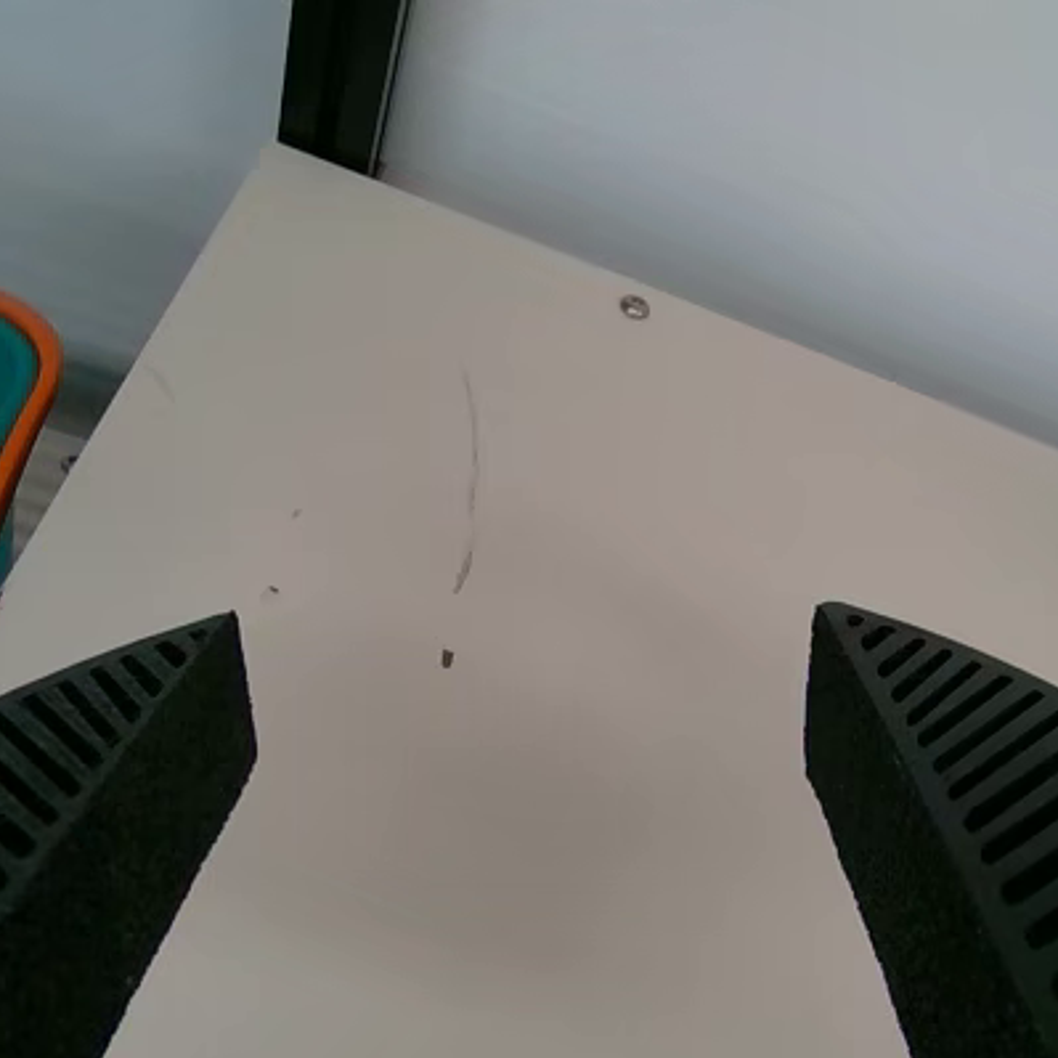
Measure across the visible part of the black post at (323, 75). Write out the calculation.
True size ≈ 4.1 cm
Edge pixels: (285, 69), (389, 88)
Size in pixels = √((389 − 285)² + (88 − 69)²) = 106 px
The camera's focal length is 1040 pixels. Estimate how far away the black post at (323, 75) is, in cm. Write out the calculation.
Depth = focal length × true size ÷ size in pixels = 1040 × 4.1 ÷ 106 = 40.2 cm
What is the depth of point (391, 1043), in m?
0.268
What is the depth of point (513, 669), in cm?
34.0
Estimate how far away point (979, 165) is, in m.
0.459
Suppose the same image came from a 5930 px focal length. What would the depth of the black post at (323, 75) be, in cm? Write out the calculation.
Depth = focal length × true size ÷ size in pixels = 5930 × 4.1 ÷ 106 = 229.4 cm
